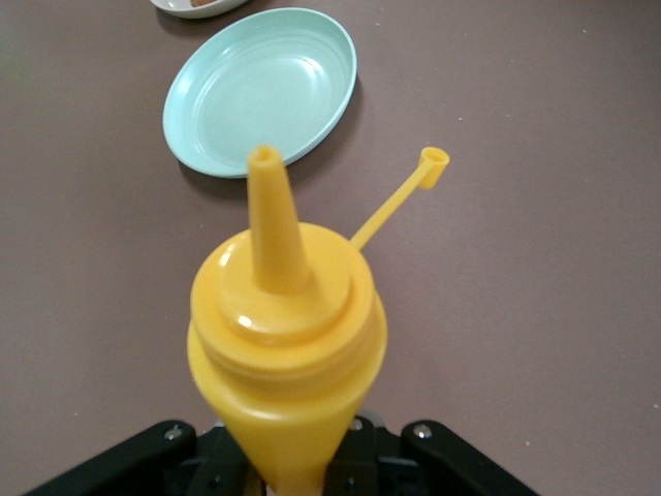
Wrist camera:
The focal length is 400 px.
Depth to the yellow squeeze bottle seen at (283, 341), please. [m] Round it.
0.07
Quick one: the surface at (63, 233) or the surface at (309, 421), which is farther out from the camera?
surface at (63, 233)
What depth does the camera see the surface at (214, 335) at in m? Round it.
0.07
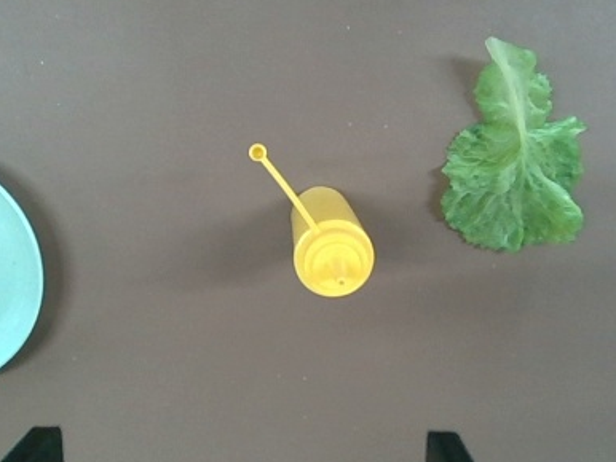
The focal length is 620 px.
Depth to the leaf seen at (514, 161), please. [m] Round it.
0.48
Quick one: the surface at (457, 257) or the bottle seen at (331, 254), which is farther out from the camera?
surface at (457, 257)
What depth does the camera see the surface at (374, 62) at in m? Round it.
0.48
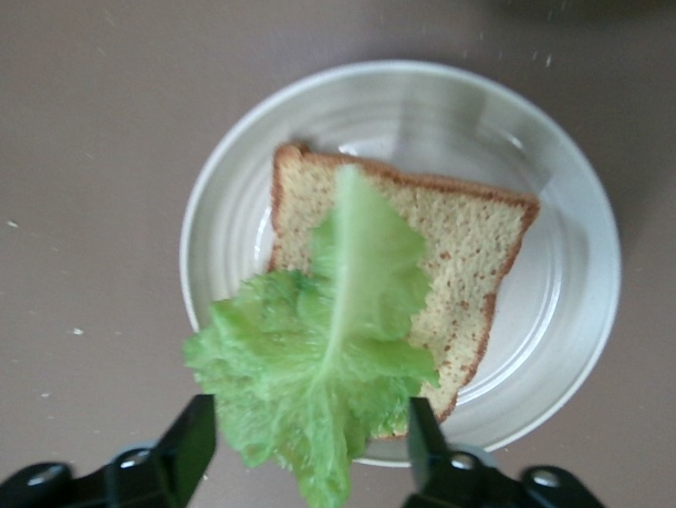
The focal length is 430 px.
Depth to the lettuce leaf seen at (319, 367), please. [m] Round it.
0.19
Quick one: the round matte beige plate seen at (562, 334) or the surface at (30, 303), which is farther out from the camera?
surface at (30, 303)
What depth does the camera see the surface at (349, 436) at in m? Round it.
0.20
